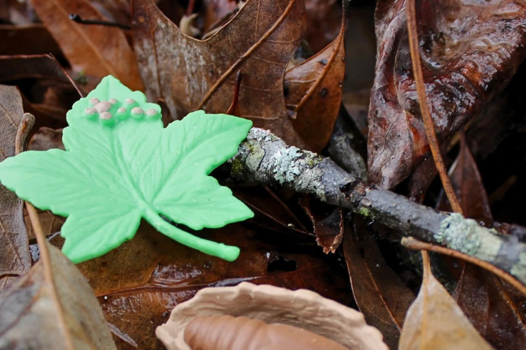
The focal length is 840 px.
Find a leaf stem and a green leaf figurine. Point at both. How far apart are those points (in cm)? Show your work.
Leaf stem: pixel (191, 238), depth ~ 17.7 cm
Green leaf figurine: pixel (130, 173), depth ~ 18.6 cm
Offset in the image plane ~ 2.0 cm
Depth offset = 18.6 - 17.7 = 0.9 cm
Straight-line distance = sqrt(offset in the image plane**2 + depth offset**2) = sqrt(2.0**2 + 0.9**2) = 2.2 cm
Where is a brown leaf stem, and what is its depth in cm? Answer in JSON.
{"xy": [48, 263], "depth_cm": 16.4}
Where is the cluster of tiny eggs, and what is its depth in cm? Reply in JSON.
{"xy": [119, 109], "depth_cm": 19.4}
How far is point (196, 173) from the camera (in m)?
0.184
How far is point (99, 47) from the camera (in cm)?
25.3
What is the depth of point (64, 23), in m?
0.254
